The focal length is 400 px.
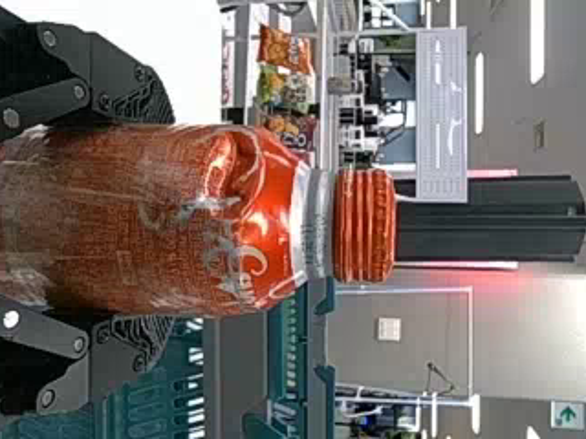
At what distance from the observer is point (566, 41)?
3.190 m

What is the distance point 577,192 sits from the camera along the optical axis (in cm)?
143.7

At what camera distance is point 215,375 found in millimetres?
282

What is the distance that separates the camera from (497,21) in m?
4.970

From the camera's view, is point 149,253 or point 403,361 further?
point 403,361

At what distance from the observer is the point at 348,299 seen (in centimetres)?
229.6

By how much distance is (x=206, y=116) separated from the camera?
0.724 meters

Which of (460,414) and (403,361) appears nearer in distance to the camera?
(403,361)

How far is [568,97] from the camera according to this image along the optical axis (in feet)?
10.247

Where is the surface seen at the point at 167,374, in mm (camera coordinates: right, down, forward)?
(-94, 117, 306)

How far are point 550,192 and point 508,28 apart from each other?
13.653ft

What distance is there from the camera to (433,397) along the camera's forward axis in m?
1.972

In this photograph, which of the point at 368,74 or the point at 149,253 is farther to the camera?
the point at 368,74

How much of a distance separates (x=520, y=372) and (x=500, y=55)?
4.228 meters

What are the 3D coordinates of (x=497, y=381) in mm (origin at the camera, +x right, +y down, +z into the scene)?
(1125, 895, 2102)

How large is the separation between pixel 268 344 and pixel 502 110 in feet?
17.022

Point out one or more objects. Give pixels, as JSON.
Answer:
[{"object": "red bottle", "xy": [238, 207]}]

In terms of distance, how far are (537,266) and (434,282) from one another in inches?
25.77
